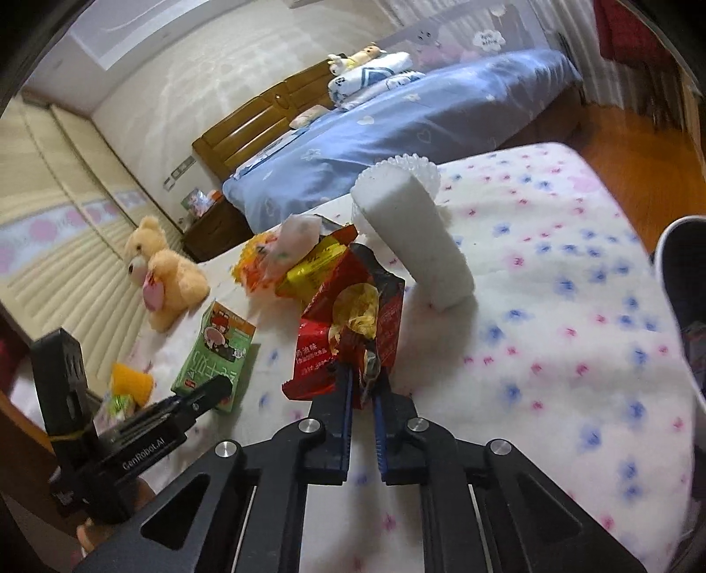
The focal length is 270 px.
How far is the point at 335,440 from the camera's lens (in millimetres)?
75

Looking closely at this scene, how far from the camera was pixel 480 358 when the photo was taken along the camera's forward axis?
0.126 metres

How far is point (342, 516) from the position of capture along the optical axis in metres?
0.106

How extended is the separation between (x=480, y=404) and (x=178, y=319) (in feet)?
1.740

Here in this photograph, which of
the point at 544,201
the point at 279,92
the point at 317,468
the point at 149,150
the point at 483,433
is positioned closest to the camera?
the point at 317,468

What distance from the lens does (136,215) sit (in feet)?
4.245

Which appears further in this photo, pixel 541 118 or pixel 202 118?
pixel 202 118

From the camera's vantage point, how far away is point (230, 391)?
7.34 inches

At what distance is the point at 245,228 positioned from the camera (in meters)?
2.003

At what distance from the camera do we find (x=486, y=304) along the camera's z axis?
14.3 centimetres

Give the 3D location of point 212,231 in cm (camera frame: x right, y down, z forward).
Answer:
(-115.3, -56.2, 188.3)

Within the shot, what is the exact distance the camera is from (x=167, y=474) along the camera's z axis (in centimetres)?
18.9

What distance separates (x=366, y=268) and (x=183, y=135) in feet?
8.441

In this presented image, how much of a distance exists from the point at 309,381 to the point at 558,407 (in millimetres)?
117

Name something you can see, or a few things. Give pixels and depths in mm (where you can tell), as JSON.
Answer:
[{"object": "carton", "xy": [216, 357], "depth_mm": 196}, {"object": "white foam block", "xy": [415, 238], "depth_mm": 116}, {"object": "red snack bag", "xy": [349, 326], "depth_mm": 118}, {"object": "dark bin", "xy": [680, 273]}]

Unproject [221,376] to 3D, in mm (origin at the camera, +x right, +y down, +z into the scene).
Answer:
(-103, 55, 182)

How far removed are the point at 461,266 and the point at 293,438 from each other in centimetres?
11.1

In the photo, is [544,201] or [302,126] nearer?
[544,201]
